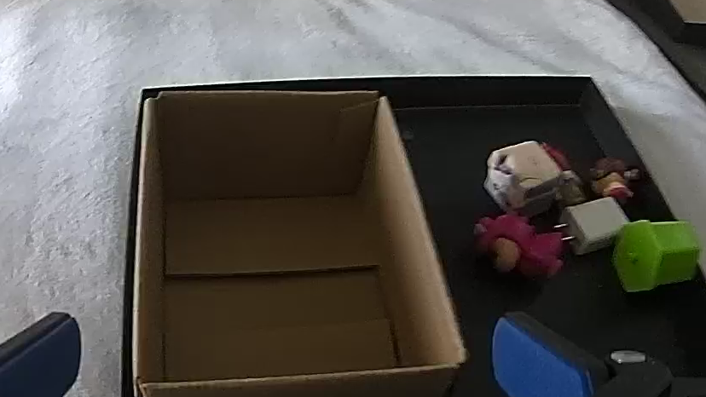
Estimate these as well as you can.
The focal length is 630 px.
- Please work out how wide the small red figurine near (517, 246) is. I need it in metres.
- 0.035 metres
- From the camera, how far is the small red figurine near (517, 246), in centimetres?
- 38.9 centimetres
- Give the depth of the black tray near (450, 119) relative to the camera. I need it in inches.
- 20.2 inches
